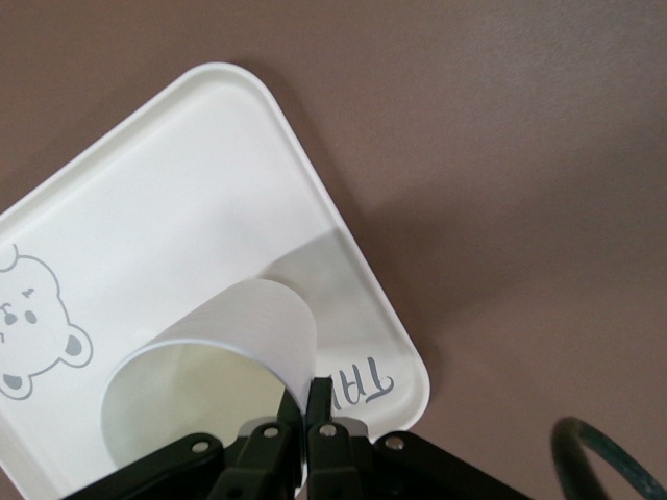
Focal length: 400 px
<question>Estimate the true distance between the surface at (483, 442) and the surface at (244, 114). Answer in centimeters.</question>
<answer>~22.4 centimeters</answer>
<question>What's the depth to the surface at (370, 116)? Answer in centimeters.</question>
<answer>20.0 centimeters or so.</answer>
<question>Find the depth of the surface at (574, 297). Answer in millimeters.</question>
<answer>Its depth is about 202 millimeters.</answer>
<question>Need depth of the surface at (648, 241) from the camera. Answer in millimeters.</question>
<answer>It's about 190 millimeters away.</answer>
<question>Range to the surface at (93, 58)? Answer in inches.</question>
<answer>I'd say 8.6 inches.</answer>
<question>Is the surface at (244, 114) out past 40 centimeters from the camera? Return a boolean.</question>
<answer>False</answer>
